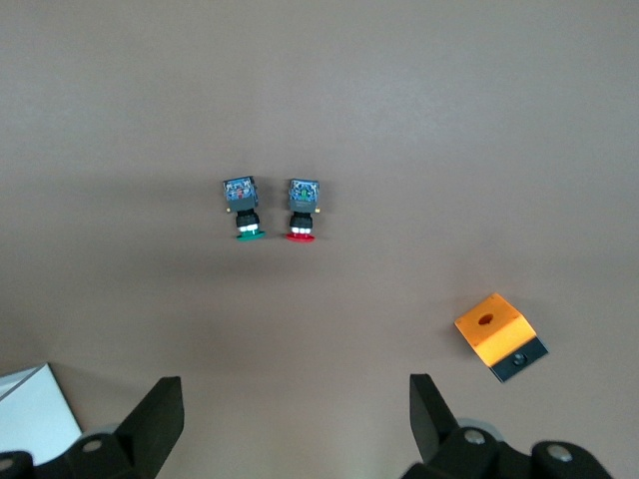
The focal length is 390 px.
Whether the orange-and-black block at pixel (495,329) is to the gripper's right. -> Yes.
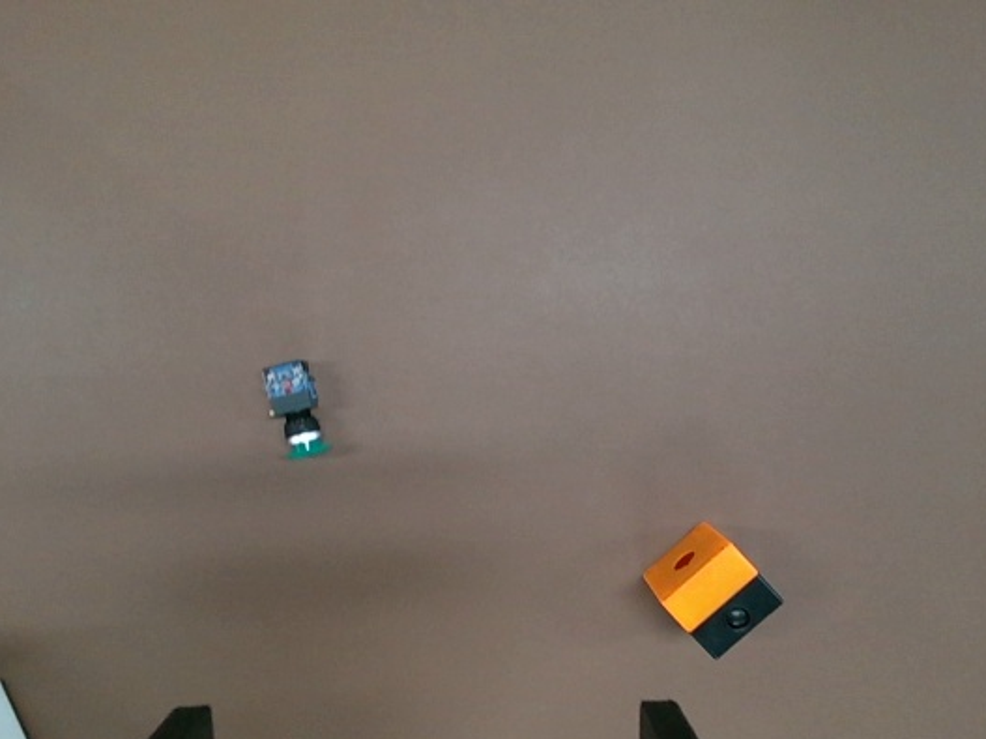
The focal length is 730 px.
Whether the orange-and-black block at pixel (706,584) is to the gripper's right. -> Yes.
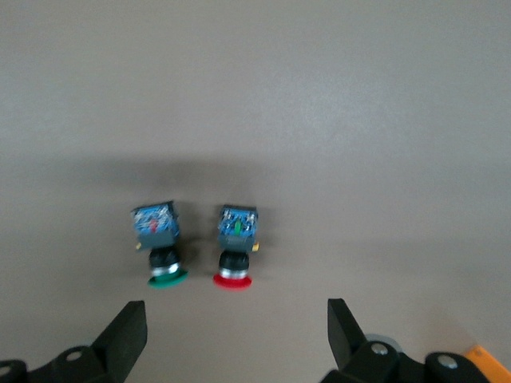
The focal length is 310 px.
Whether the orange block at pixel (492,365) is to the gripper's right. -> Yes.
